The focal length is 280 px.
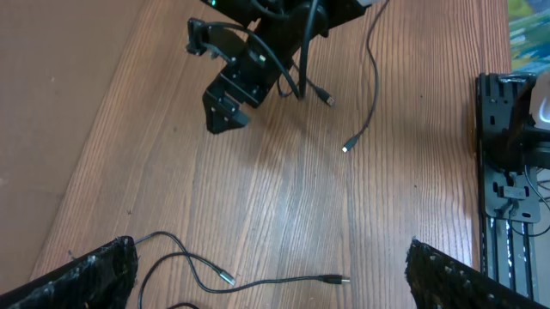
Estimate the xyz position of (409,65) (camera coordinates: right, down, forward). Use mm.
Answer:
(257, -173, 536)

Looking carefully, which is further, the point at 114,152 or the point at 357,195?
the point at 114,152

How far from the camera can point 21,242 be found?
1.605 ft

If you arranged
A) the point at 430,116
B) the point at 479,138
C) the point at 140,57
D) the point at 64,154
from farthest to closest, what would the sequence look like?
the point at 140,57 → the point at 64,154 → the point at 430,116 → the point at 479,138

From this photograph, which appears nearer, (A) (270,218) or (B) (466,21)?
(A) (270,218)

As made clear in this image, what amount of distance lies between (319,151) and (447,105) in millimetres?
245

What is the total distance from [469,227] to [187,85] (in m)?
0.58

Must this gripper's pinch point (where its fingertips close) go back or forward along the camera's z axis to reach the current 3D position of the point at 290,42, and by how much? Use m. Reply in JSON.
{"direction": "forward", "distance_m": 0.222}

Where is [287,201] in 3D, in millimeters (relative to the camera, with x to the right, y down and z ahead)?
(20, 80, 484)

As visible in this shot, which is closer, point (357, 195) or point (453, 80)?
point (357, 195)

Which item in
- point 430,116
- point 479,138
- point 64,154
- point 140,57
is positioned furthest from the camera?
point 140,57

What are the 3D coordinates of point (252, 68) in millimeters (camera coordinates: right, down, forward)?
(-30, -110, 353)

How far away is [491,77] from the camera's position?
0.48 meters

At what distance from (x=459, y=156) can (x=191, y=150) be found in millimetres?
480

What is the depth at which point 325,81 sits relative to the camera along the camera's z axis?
1.805 feet

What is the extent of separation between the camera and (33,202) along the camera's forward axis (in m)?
0.50

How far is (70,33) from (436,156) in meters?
0.71

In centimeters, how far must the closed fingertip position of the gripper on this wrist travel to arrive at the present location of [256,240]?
39.2

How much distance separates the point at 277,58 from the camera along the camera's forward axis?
0.34 metres

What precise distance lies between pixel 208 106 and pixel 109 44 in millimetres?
415

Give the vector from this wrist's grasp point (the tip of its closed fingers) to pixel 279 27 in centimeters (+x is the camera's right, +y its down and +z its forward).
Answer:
(0.5, -17.3, 20.7)

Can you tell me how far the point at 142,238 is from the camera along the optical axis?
50.2 centimetres

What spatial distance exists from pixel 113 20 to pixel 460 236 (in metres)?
0.80

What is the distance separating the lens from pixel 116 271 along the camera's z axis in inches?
3.27

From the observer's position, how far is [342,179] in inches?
19.01

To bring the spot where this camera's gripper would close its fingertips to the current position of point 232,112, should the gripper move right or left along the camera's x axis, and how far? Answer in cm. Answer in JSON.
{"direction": "left", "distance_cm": 5.6}

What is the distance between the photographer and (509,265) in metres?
0.39
